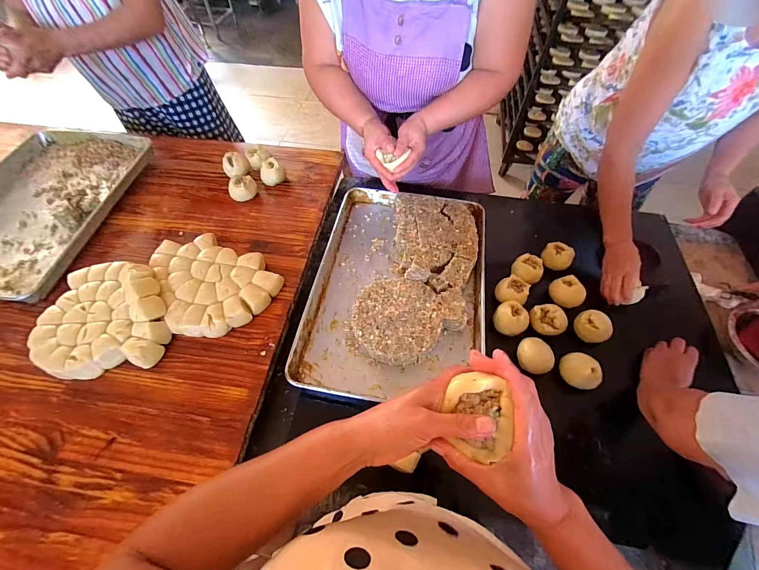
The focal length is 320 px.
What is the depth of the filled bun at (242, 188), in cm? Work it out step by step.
Edge pixels: (227, 188), (257, 188)
Physical size ≈ 8.6 cm
Size in pixels = 257 − 227 = 30 px
Distance = focal length × physical size / size in pixels = 320 × 8.6 / 30 = 91.7 cm
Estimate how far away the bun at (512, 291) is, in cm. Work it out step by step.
Edge pixels: (494, 289), (529, 289)
Physical size ≈ 8.5 cm
Size in pixels = 529 − 494 = 35 px
Distance = focal length × physical size / size in pixels = 320 × 8.5 / 35 = 77.7 cm
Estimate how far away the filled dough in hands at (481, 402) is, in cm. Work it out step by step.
Edge pixels: (480, 371), (480, 463)
Physical size ≈ 8.4 cm
Size in pixels = 463 − 371 = 92 px
Distance = focal length × physical size / size in pixels = 320 × 8.4 / 92 = 29.2 cm
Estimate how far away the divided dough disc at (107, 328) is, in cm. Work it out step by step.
Edge pixels: (27, 338), (171, 338)
Physical size ≈ 31.5 cm
Size in pixels = 171 − 27 = 144 px
Distance = focal length × physical size / size in pixels = 320 × 31.5 / 144 = 70.0 cm
